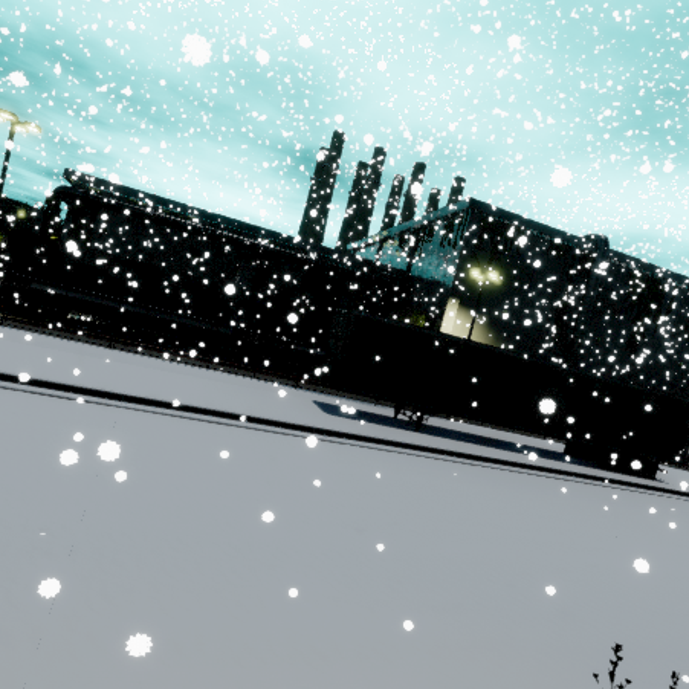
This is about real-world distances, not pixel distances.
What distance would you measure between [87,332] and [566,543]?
21898 millimetres

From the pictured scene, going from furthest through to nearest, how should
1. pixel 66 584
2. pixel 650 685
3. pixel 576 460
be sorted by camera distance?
pixel 576 460 → pixel 650 685 → pixel 66 584

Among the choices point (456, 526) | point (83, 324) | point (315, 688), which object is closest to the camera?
point (315, 688)

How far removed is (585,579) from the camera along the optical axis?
26.1 feet

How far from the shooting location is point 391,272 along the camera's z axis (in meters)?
47.8

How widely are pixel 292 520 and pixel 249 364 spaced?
18.8 metres

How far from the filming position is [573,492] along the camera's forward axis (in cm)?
1511

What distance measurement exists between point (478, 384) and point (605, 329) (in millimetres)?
32269

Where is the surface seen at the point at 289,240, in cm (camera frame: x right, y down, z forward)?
(-502, -924, 4464)

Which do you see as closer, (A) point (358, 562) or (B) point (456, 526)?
(A) point (358, 562)

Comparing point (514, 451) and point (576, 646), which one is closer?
point (576, 646)

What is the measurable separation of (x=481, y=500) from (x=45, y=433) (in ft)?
30.4

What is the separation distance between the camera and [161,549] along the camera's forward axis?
5508mm

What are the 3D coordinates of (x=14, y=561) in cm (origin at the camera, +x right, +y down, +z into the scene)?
(-321, 212, 458)

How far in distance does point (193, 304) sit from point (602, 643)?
79.6 feet

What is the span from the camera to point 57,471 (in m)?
6.97

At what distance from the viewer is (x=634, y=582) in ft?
27.5

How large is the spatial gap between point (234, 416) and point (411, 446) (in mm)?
5580

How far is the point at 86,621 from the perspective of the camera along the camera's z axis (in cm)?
401

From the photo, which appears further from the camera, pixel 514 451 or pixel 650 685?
pixel 514 451

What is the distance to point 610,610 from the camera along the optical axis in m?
6.97

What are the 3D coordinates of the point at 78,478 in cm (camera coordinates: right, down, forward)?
(-384, 196, 688)

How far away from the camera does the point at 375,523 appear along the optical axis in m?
8.10
